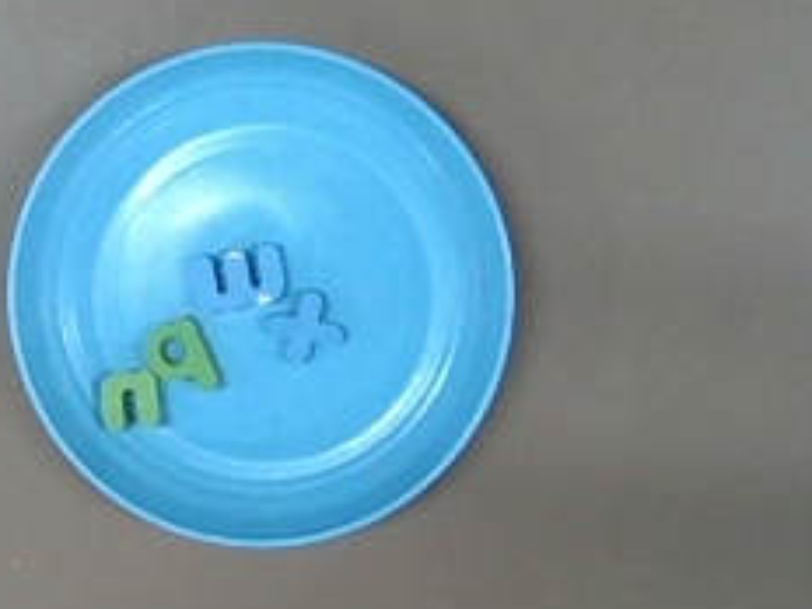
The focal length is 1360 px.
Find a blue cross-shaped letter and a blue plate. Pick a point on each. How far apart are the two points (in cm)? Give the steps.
Blue cross-shaped letter: at (309, 327), depth ~ 55.2 cm
Blue plate: at (260, 264), depth ~ 55.2 cm
Offset in the image plane ~ 3.2 cm
Depth offset = 55.2 - 55.2 = 0.0 cm
Total distance = sqrt(offset in the image plane**2 + depth offset**2) = sqrt(3.2**2 + 0.0**2) = 3.2 cm
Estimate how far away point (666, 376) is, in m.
0.55
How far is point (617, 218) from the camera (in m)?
0.54
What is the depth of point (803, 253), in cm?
53.9
